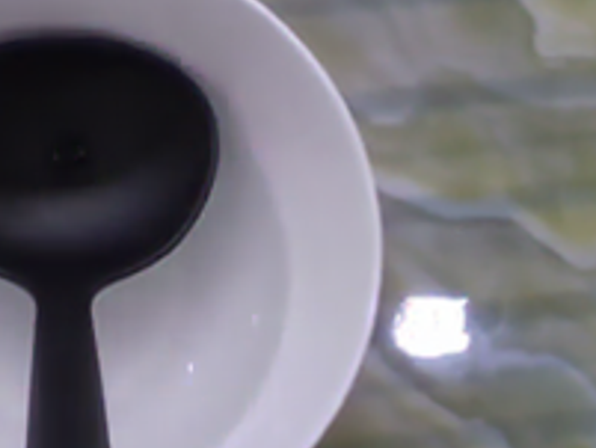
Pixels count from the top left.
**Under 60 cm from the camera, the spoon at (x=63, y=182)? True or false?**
true

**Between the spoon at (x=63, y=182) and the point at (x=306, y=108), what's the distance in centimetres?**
roughly 8.5 cm

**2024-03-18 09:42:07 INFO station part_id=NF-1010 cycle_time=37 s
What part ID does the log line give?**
The part ID in the log line is NF-1010.

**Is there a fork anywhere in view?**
No, there isn't.

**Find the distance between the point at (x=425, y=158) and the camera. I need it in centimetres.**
roughly 48.5 cm

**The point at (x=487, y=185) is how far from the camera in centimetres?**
roughly 48.9 cm

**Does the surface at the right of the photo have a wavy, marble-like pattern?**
Yes, it does.

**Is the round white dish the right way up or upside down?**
Right way up.

